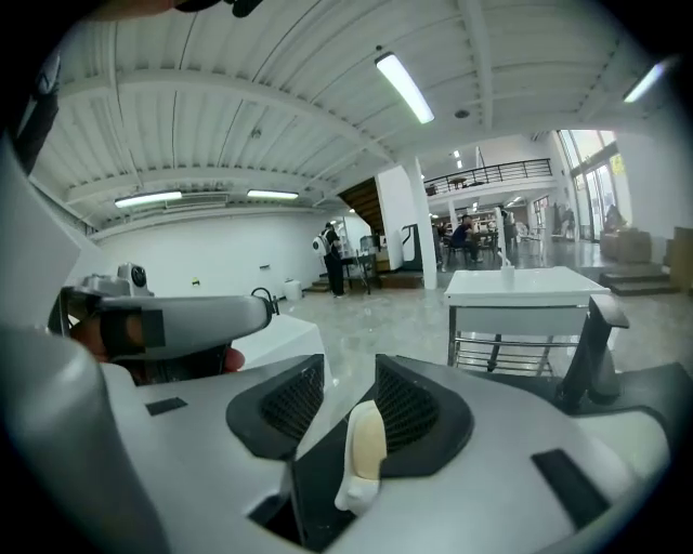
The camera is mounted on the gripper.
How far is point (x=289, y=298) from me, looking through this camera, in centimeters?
426.3cm
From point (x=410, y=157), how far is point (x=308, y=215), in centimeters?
338.3cm
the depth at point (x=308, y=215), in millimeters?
4918mm
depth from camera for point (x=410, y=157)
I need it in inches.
102.3in
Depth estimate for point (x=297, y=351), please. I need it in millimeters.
1009mm
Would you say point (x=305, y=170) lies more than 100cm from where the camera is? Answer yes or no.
Yes
